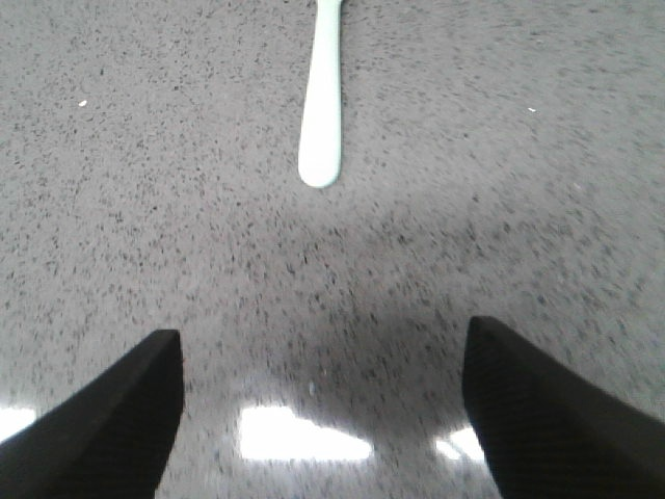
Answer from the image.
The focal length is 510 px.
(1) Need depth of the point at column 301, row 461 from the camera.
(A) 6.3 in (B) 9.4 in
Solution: (B)
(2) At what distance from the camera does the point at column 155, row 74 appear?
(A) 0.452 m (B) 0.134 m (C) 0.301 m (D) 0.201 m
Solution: (C)
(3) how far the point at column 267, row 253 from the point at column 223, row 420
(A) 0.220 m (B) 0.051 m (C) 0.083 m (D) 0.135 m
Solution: (C)
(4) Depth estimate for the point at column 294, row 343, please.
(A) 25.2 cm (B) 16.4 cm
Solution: (A)
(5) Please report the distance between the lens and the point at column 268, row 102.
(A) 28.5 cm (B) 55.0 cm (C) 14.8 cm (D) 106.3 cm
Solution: (A)
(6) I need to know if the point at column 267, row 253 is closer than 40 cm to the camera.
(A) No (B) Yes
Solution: (B)
